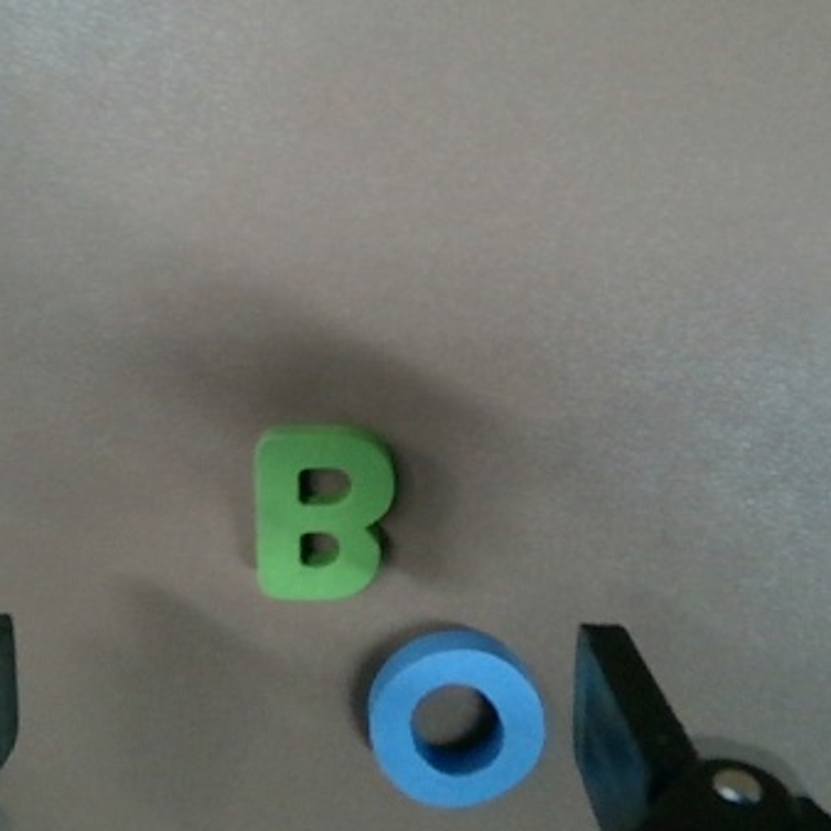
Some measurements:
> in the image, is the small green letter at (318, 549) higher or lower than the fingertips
higher
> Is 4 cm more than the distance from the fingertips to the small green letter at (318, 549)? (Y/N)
Y
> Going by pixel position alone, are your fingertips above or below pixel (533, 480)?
below
